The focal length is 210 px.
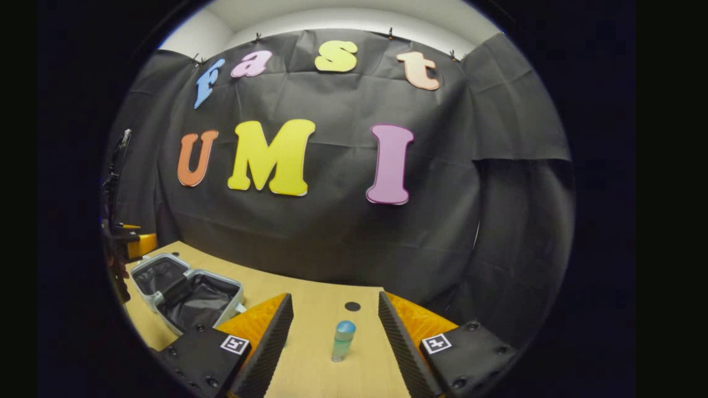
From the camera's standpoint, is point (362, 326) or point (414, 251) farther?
point (414, 251)

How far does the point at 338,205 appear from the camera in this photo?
763mm

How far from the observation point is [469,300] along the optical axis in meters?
0.752

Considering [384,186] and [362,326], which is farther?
[384,186]

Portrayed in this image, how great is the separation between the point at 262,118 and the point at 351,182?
1.616 ft

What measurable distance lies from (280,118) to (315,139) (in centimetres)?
19.0

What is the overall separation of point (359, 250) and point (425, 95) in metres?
0.799

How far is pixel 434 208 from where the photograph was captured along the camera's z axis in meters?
0.790

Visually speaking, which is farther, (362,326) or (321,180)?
(321,180)

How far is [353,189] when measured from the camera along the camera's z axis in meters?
0.759

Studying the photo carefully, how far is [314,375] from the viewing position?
0.897 feet

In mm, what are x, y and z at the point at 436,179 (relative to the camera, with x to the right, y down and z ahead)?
(335, -96, 786)

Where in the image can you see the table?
[311, 379]

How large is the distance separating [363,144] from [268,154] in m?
0.374

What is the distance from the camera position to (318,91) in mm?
746

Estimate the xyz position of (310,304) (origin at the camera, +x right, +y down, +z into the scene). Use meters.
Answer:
(-0.141, 0.401, 0.596)

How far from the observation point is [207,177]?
0.781 meters

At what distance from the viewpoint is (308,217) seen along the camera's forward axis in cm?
76.5

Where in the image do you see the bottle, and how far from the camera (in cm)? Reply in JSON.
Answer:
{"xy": [343, 341], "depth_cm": 33.3}
